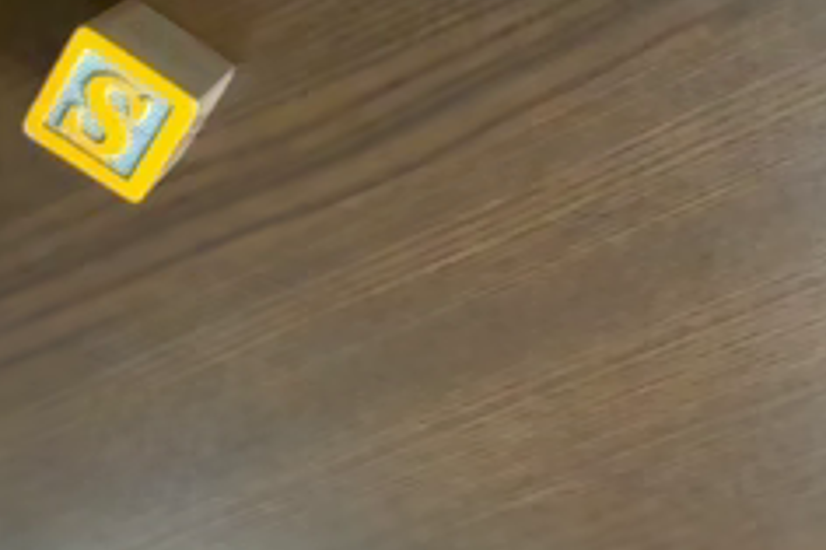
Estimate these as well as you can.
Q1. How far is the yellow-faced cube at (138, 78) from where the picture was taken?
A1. 0.248 m

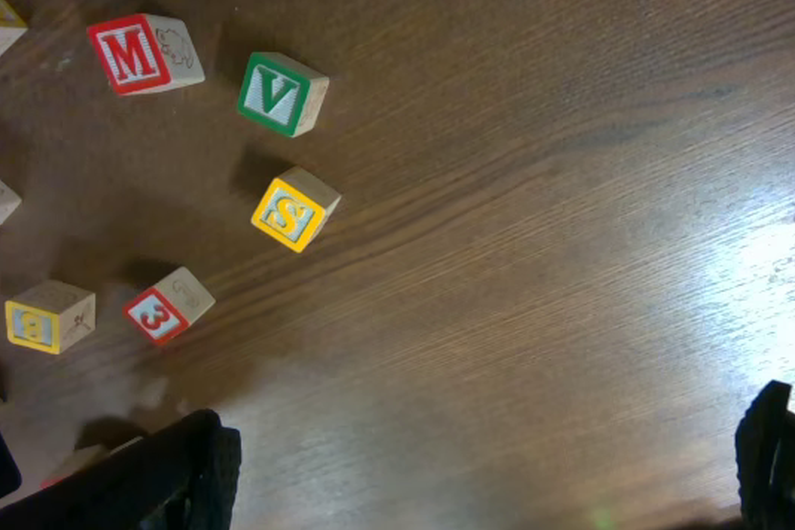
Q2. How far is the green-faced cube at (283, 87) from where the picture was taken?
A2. 0.225 m

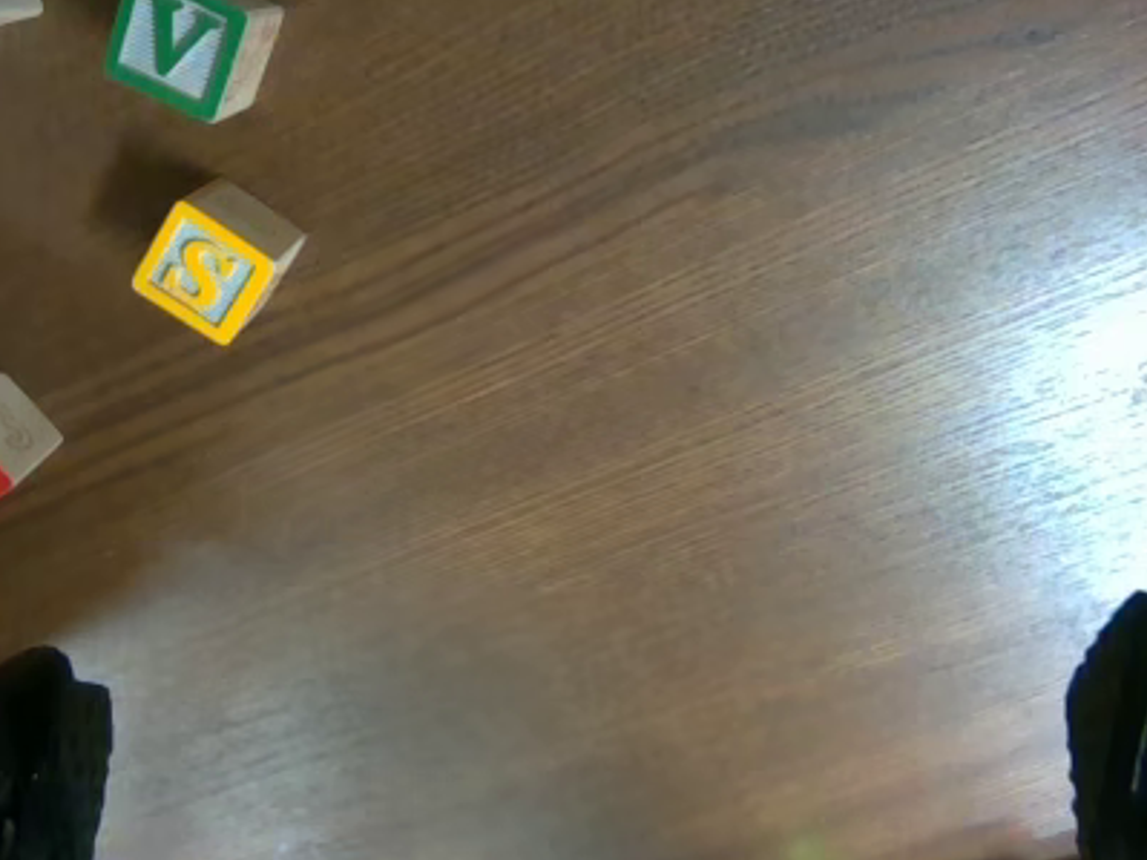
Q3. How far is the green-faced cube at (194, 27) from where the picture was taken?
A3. 0.226 m

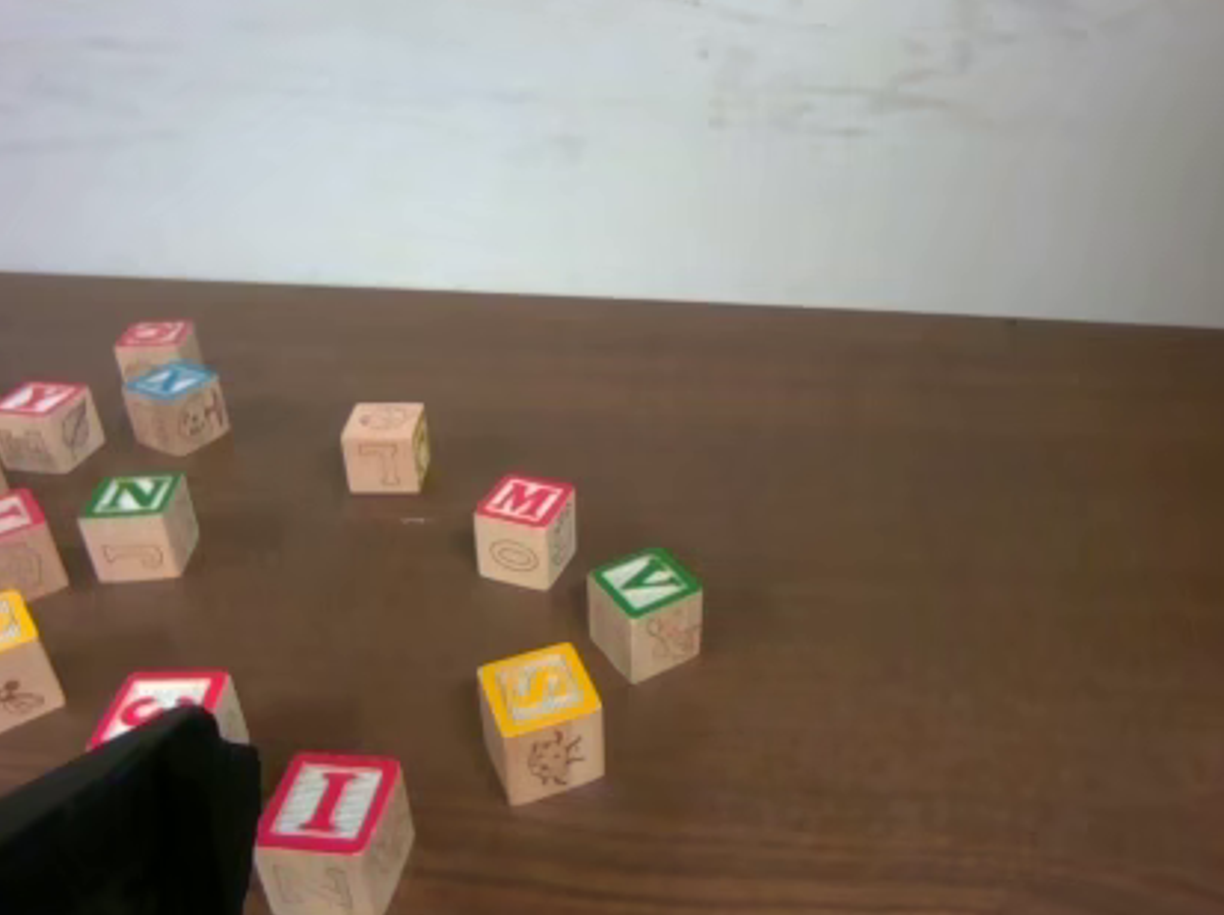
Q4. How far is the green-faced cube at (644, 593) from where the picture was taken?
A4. 0.329 m

